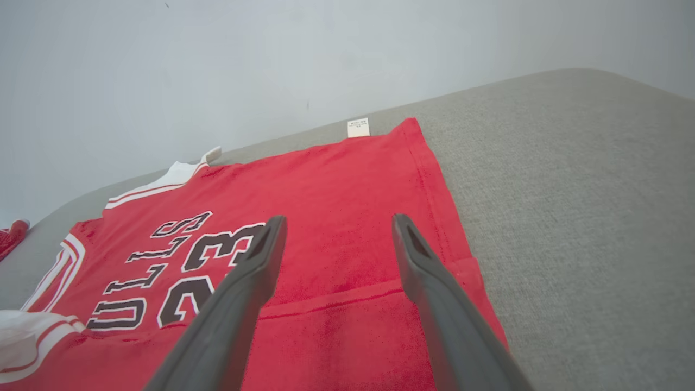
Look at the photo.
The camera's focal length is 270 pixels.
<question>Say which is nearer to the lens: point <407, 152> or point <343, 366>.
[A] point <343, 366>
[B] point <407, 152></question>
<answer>A</answer>
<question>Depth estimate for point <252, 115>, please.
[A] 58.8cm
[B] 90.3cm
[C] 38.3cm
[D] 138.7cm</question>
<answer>A</answer>
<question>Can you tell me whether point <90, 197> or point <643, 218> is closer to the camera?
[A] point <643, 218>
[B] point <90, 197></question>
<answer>A</answer>
